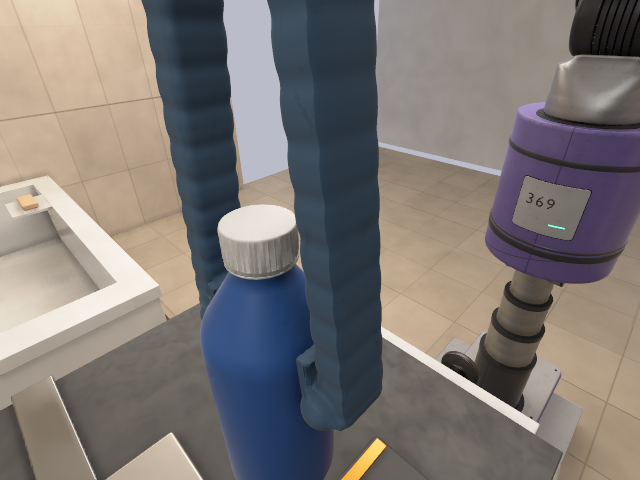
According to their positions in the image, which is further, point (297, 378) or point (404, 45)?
point (404, 45)

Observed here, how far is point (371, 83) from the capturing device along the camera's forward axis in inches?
5.10

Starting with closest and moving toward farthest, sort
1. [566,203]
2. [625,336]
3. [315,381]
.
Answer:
1. [315,381]
2. [566,203]
3. [625,336]

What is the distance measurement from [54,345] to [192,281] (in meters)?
1.097

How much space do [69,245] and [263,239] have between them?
2408 millimetres

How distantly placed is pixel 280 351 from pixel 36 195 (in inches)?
103.02

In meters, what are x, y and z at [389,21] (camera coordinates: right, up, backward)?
(0.753, 2.367, -3.889)

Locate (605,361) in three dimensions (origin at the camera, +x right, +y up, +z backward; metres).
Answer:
(1.298, -0.552, -1.632)

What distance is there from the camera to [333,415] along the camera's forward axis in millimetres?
186

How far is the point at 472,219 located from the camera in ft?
9.177

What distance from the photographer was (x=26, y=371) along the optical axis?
1.082 metres

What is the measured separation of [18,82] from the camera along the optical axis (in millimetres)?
2018

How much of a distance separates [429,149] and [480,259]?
7.085 feet

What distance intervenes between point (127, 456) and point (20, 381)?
903 millimetres

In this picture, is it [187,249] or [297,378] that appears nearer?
[297,378]

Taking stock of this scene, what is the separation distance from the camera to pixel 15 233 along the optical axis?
215.8 cm

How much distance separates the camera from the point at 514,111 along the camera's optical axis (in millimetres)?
3370

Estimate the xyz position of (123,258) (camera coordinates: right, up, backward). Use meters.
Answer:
(-0.788, -0.074, -1.440)

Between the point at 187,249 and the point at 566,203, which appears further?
the point at 187,249

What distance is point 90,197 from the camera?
8.159 ft

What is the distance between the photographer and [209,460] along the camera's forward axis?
0.464m

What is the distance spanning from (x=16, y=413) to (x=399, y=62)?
4328mm

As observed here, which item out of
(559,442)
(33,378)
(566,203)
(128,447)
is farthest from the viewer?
(559,442)
